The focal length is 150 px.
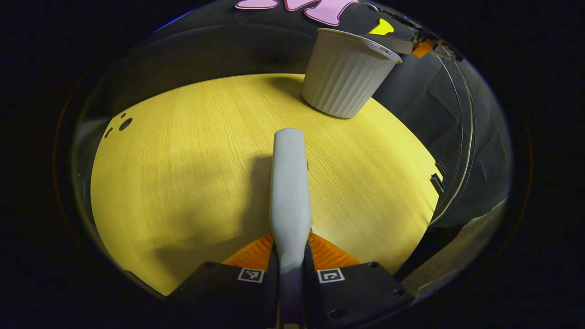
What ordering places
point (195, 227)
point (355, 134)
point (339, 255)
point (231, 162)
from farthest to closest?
point (355, 134) > point (231, 162) > point (195, 227) > point (339, 255)

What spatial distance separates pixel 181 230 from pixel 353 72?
1.141ft

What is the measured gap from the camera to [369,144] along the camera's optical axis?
26.3 cm

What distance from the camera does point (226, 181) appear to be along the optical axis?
160 millimetres

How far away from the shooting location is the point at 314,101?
263 millimetres

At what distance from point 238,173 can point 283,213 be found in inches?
3.82

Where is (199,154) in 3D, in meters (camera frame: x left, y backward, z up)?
(0.123, -0.164, 0.019)

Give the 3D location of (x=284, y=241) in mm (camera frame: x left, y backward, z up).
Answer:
(6, -89, -59)

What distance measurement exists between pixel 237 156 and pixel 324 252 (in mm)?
158

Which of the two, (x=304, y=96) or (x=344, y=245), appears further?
(x=304, y=96)

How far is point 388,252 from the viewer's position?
15.4cm

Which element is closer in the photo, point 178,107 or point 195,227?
point 195,227

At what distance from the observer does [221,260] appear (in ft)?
0.368

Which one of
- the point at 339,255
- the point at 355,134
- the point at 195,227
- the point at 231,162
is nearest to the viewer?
the point at 339,255

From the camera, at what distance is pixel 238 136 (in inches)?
7.70

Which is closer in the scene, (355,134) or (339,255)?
(339,255)

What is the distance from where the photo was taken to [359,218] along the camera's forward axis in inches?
6.93

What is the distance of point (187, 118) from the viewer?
187 millimetres

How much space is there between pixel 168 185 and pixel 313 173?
0.197 m

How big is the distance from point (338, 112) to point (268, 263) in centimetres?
29.3

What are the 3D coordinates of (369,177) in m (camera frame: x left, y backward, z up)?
(-0.127, -0.215, -0.020)

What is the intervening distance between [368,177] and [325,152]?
84mm

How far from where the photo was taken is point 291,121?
23.9 centimetres
